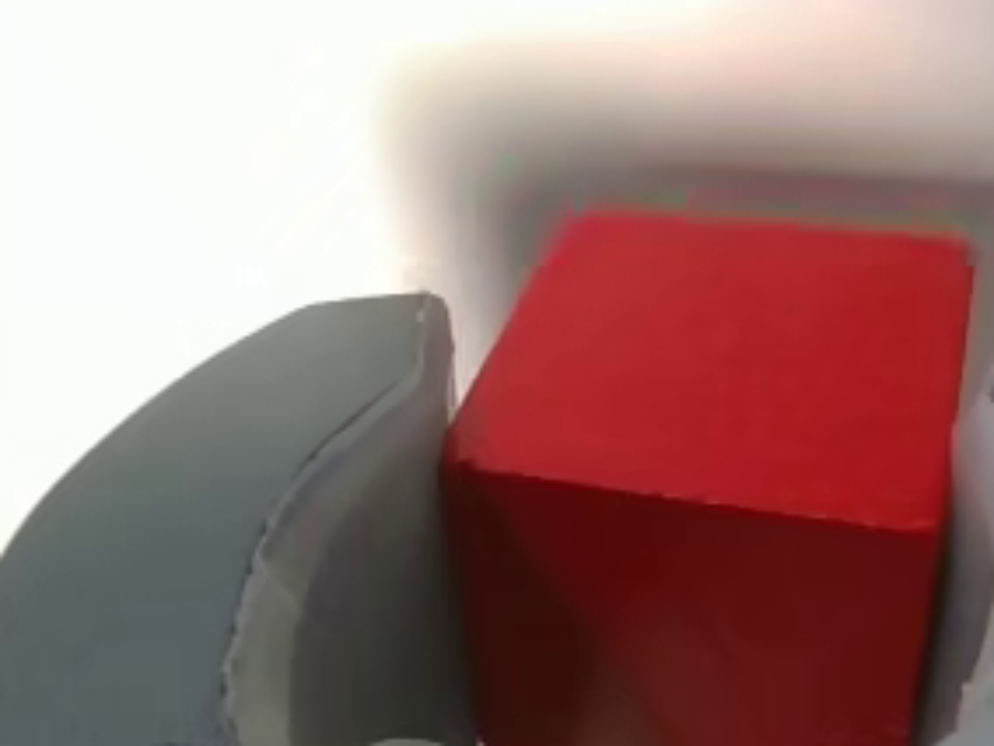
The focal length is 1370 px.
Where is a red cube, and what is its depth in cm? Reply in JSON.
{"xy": [726, 492], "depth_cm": 10.0}
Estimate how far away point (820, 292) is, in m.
0.12
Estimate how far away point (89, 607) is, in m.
0.09
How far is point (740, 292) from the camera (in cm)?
12.0
